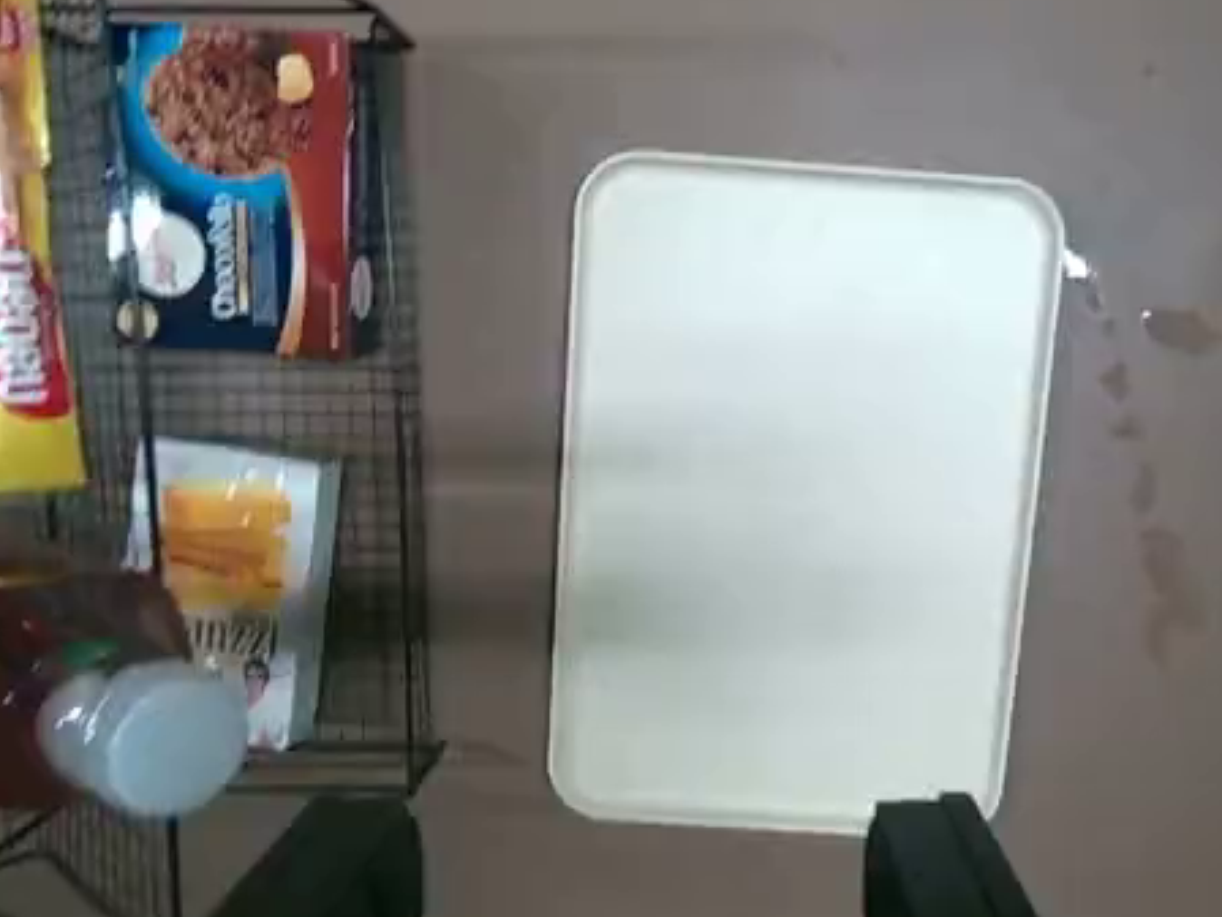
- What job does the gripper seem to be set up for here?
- Moving groceries between rack and tray.
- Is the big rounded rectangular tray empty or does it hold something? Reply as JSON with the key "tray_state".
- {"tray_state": "empty"}
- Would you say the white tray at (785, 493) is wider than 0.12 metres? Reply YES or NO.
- YES
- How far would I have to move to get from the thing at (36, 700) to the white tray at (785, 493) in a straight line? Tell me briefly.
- Roughly 0.390 metres in a straight line.
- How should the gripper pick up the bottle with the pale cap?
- Grip firmly around its body.
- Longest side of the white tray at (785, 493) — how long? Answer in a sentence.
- That's around 0.387 metres.
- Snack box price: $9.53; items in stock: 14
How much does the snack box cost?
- The snack box costs $9.53.
